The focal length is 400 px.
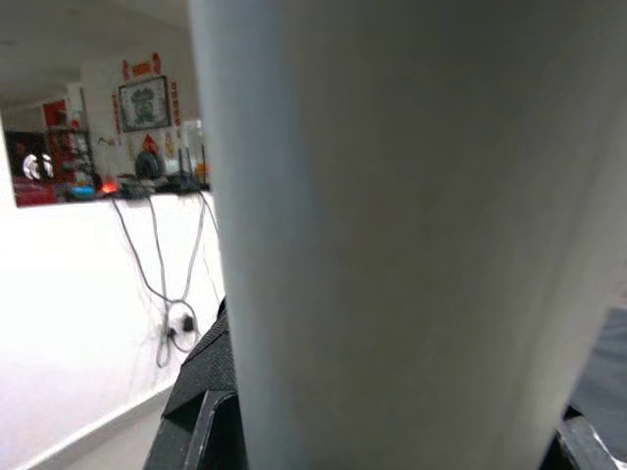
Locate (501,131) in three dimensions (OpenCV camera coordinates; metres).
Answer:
(0.022, -0.012, 0.046)

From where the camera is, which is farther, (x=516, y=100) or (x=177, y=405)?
(x=177, y=405)

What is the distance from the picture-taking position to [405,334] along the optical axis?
0.052 metres

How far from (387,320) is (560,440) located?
3.7cm

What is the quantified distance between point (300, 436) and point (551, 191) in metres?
0.046

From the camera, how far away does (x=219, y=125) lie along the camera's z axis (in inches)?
2.10

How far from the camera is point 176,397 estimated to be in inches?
2.88

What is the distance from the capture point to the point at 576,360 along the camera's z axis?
62mm

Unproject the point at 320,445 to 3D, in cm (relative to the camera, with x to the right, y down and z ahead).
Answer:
(0.1, 3.0, 5.6)

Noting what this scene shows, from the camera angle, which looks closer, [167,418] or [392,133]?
[392,133]

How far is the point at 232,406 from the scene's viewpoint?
0.067m

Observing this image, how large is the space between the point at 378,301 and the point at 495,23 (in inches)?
1.38

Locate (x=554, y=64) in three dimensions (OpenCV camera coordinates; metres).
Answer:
(0.027, -0.019, 0.045)

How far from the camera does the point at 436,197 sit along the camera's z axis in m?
0.048

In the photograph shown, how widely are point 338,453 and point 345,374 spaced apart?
0.046ft

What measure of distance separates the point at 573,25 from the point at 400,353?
4.3cm

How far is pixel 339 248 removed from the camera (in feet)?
0.169

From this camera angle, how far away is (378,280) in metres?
0.051

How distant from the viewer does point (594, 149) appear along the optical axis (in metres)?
0.047

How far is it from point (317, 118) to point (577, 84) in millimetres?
30

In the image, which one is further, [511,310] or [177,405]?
[177,405]
